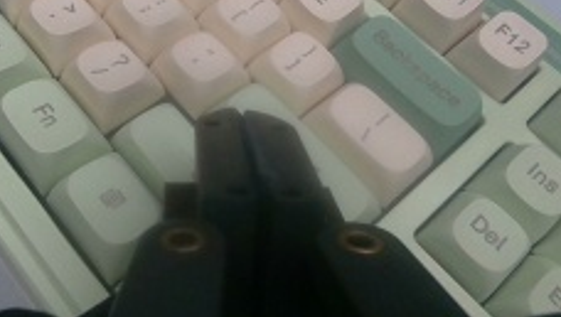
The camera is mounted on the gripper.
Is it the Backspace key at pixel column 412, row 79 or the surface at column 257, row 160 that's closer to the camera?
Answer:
the surface at column 257, row 160
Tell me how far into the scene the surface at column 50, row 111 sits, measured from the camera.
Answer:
about 10.6 centimeters
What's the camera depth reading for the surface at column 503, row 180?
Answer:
about 12.6 centimeters
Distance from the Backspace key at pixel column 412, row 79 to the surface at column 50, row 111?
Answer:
about 8.3 centimeters
